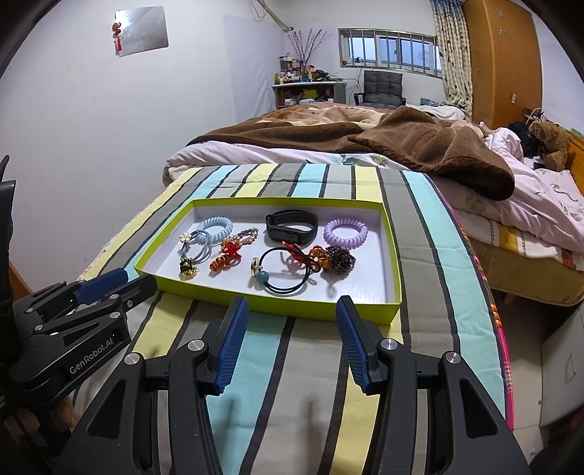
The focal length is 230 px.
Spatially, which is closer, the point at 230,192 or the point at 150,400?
the point at 150,400

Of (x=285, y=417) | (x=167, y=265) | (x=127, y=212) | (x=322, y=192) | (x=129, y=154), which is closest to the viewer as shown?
(x=285, y=417)

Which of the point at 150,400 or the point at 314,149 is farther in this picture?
the point at 314,149

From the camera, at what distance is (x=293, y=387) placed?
0.146 m

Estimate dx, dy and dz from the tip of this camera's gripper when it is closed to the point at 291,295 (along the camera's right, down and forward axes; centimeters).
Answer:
(0.0, 1.1, 8.3)

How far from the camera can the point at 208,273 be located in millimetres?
243

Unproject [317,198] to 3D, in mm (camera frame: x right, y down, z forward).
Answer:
(34, -59, 282)

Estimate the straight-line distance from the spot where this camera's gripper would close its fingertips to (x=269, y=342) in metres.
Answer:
0.070

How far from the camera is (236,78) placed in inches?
62.59

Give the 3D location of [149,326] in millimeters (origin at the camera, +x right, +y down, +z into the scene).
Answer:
(-150, 86, 194)

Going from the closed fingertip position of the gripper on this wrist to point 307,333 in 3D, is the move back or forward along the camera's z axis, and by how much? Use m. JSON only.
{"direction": "forward", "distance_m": 0.052}

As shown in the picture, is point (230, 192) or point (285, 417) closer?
point (285, 417)

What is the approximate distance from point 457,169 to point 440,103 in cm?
216.9

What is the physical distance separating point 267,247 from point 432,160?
0.535 meters

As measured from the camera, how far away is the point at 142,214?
37.7cm

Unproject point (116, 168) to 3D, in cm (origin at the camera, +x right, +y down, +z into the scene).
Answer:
(-101.8, -44.9, 97.2)

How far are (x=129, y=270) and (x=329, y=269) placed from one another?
271mm

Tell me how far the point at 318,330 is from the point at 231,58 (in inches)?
87.19

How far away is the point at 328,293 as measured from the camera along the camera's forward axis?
0.210m

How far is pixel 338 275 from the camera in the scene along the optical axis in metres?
0.226

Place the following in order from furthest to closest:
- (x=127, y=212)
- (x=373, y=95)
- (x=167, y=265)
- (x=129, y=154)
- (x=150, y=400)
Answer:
(x=373, y=95) → (x=127, y=212) → (x=129, y=154) → (x=167, y=265) → (x=150, y=400)

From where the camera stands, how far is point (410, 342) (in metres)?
0.159

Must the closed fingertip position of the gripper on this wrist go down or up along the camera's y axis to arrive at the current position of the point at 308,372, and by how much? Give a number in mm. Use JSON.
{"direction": "down", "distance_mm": 63}

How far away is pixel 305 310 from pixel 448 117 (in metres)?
2.427

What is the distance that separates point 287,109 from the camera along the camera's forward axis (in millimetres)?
1198

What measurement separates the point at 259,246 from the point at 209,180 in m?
0.259

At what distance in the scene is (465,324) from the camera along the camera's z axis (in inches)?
6.12
